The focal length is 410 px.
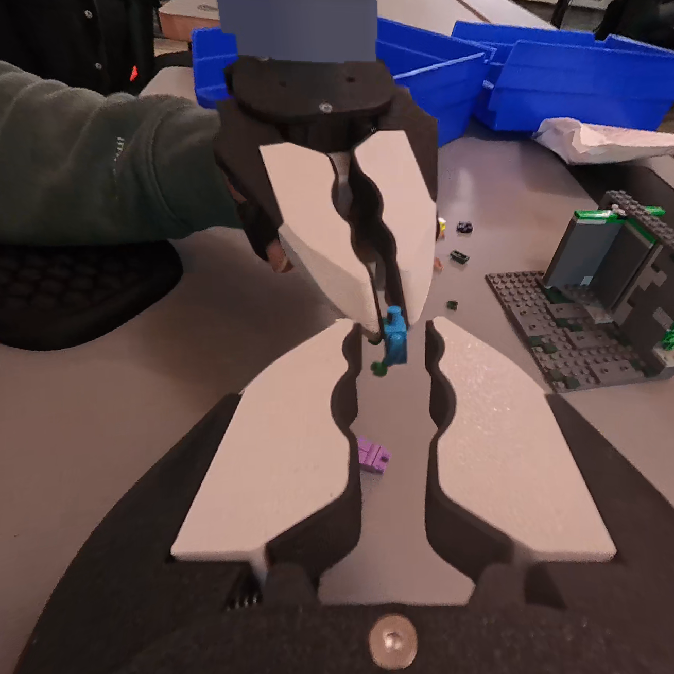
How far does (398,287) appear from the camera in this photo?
0.510ft

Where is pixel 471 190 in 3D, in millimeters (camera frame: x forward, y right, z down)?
(459, 157, -167)

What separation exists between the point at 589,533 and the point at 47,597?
0.217 meters

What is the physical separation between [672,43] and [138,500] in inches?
174.45

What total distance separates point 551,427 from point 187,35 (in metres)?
0.815

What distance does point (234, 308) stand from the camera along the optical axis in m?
0.314

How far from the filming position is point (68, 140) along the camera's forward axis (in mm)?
294

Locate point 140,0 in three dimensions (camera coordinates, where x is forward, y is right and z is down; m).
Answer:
(1.007, -0.416, -0.739)

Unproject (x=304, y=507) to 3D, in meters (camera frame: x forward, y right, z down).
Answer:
(0.070, -0.005, 0.028)

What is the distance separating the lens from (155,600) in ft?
0.197

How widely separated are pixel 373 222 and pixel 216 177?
0.132 meters

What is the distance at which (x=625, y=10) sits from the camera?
2664 millimetres

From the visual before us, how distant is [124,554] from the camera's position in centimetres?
6.7

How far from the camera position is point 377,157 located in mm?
179

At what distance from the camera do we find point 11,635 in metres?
0.178

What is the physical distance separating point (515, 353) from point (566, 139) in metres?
0.359

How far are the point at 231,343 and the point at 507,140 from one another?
50.5 centimetres

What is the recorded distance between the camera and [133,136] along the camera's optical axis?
28.8 centimetres
